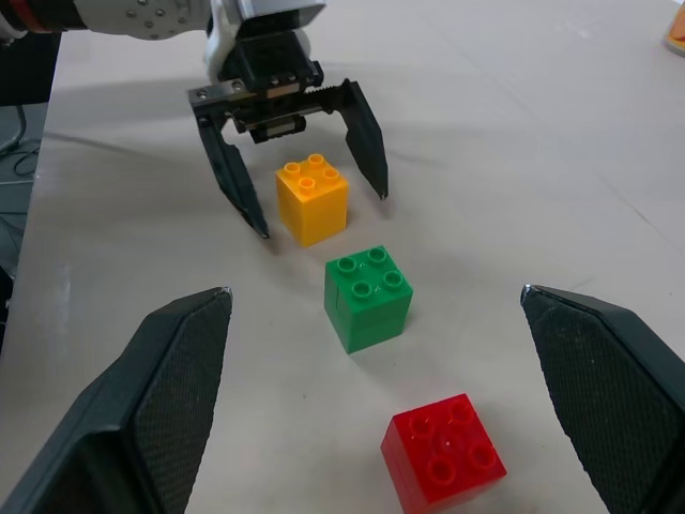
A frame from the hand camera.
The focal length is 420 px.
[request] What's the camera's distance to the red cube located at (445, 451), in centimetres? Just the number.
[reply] 14.1
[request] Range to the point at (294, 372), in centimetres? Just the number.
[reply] 19.1
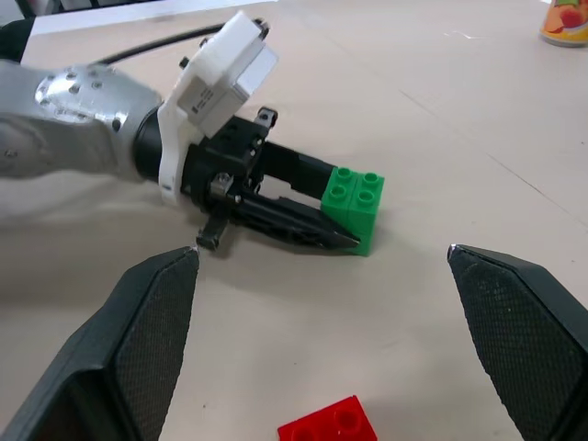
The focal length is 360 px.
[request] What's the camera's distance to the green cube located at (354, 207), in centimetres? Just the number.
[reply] 20.7
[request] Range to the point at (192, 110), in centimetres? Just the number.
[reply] 17.4
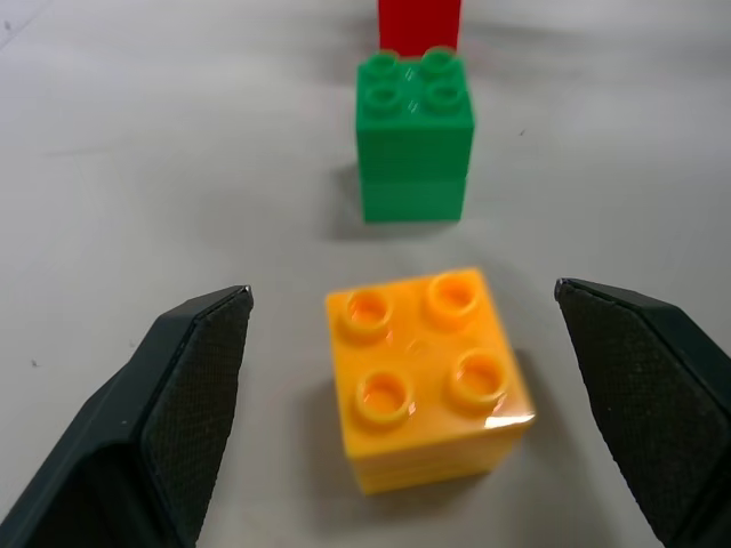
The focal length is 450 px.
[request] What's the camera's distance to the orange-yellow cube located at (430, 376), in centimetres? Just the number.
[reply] 8.3
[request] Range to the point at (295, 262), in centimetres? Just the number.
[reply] 13.0
